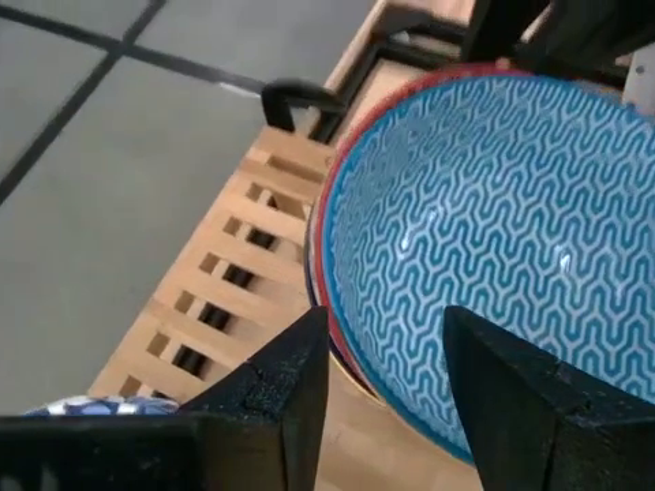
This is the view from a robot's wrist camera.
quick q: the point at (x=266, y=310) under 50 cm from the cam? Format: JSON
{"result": true}
